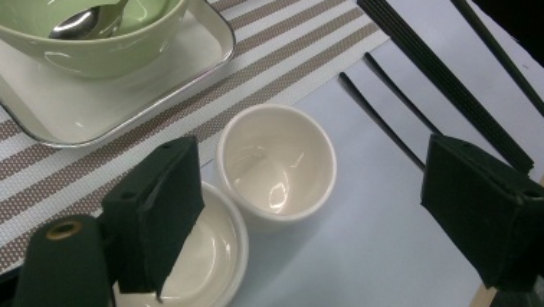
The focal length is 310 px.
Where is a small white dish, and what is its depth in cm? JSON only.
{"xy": [206, 276], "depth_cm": 18.2}
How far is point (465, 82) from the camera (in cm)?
32.5
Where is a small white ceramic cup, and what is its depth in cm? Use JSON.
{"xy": [274, 159], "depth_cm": 21.9}
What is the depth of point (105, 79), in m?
0.215
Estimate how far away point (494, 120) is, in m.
0.309
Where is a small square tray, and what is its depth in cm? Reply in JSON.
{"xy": [69, 108], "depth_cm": 20.1}
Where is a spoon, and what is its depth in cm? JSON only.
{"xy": [94, 23], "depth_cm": 19.6}
